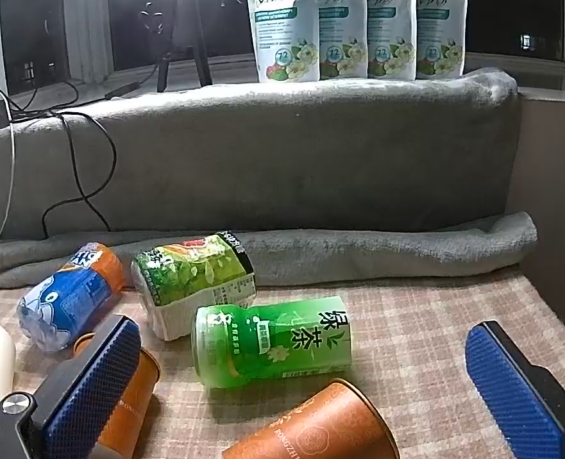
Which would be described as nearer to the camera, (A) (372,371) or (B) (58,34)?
(A) (372,371)

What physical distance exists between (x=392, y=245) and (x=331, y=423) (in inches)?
9.05

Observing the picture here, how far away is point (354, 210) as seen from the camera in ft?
1.420

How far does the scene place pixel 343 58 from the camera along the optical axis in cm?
47.4

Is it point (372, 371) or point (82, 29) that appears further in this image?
point (82, 29)

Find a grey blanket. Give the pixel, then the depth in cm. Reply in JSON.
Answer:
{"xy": [233, 163], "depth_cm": 41.3}

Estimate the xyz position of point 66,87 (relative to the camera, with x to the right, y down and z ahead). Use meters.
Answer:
(-0.623, -0.396, 0.957)

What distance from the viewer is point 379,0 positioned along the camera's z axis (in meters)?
0.439

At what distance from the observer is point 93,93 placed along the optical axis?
3.326 feet

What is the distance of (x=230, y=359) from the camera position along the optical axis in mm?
266

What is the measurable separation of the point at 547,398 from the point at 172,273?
0.292 meters

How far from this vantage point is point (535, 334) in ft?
0.983

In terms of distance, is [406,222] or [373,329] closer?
[373,329]

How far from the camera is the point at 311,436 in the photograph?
7.41 inches

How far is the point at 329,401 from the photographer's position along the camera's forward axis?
204 millimetres

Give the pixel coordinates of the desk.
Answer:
(490, 317)

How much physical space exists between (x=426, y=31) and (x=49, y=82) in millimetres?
1047

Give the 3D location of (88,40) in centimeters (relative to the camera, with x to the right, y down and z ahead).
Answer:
(-59.5, -56.2, 99.1)

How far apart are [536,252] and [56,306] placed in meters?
0.568
